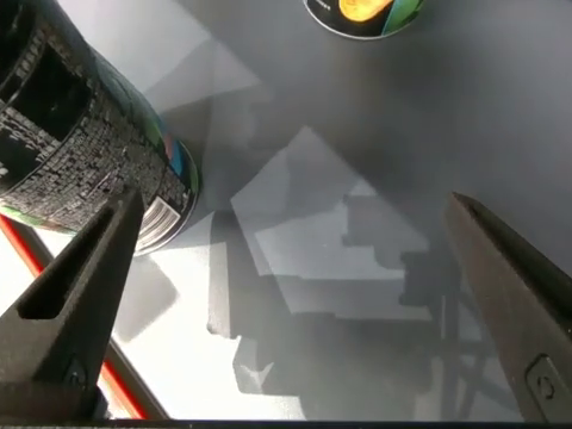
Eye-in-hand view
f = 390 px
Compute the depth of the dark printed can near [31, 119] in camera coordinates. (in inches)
3.4 in
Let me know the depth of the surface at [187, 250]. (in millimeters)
187 mm
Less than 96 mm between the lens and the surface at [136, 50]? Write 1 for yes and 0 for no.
0
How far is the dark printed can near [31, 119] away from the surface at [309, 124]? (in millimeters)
136 mm
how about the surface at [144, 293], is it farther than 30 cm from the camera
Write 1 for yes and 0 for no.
0
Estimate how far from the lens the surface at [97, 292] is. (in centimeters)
8.5 cm
